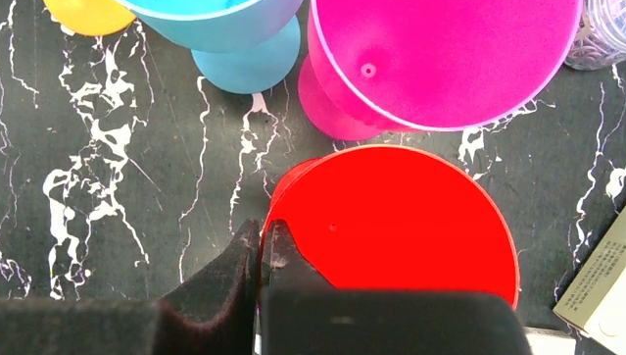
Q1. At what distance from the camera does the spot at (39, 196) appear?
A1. Somewhere near 281 mm.

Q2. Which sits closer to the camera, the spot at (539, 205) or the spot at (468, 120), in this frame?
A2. The spot at (468, 120), I think.

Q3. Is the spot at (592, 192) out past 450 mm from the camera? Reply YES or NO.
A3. NO

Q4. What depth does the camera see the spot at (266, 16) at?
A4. Close to 140 mm.

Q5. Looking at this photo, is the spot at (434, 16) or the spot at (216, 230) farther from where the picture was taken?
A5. The spot at (216, 230), by depth.

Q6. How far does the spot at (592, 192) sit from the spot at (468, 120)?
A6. Approximately 220 mm.

